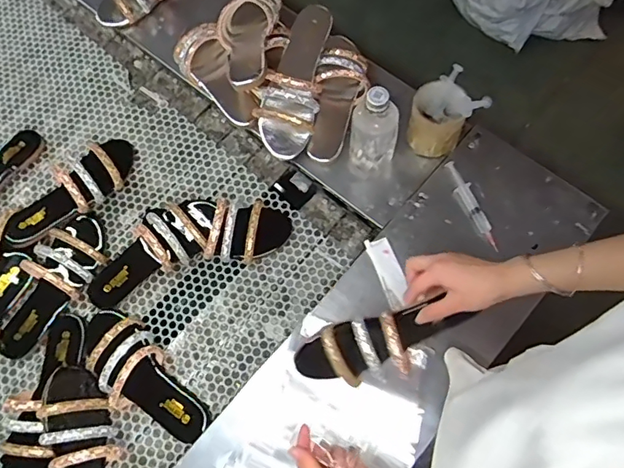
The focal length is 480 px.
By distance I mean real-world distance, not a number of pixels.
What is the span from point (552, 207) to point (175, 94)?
679mm

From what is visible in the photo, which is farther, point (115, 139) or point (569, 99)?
point (569, 99)

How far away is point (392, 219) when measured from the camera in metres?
0.760

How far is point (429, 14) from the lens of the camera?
6.079 ft

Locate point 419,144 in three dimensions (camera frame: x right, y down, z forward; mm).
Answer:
(171, -144, 768)

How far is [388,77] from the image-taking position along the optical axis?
2.744 feet

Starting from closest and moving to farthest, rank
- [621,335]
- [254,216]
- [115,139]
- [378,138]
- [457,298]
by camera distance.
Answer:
[621,335] < [457,298] < [378,138] < [254,216] < [115,139]

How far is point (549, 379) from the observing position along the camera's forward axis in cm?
32.9

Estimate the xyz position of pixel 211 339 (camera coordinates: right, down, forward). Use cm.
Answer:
(-15.6, 16.4, 74.7)

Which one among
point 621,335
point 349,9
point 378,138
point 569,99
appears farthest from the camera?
point 349,9

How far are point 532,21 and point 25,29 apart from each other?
1.512 metres

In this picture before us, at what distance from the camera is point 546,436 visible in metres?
0.311

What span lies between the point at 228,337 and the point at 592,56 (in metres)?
1.625

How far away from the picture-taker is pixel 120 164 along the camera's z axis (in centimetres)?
84.7

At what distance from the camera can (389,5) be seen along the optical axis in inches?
75.72

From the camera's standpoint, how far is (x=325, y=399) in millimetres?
674

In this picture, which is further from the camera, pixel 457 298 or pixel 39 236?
pixel 39 236

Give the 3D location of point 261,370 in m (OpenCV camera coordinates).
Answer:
(-0.075, 0.205, 0.724)

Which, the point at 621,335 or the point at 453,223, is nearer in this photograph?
the point at 621,335

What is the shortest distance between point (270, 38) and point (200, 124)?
19.7cm

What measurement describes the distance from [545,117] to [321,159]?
1.394 meters

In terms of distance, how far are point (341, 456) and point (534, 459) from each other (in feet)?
0.884

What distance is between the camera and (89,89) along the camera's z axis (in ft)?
2.982
